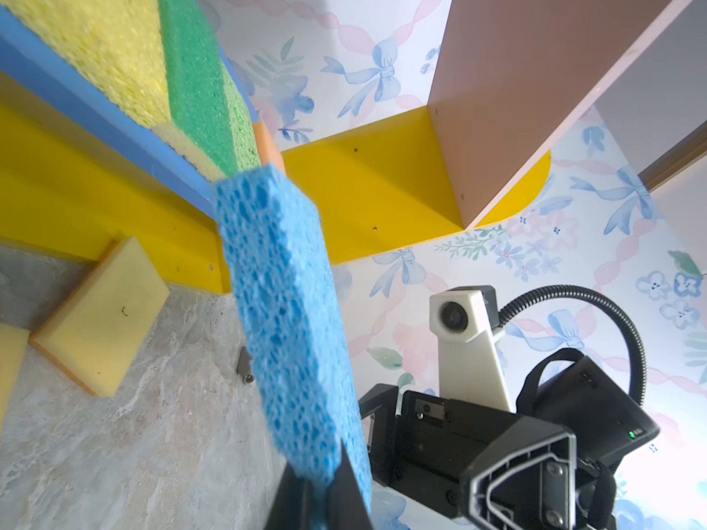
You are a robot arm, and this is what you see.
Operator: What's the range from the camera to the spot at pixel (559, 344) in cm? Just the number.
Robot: 74.4
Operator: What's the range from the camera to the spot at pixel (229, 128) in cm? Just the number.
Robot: 22.3
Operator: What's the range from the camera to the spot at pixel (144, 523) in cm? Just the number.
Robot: 25.0
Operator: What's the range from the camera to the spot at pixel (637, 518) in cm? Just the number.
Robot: 65.5
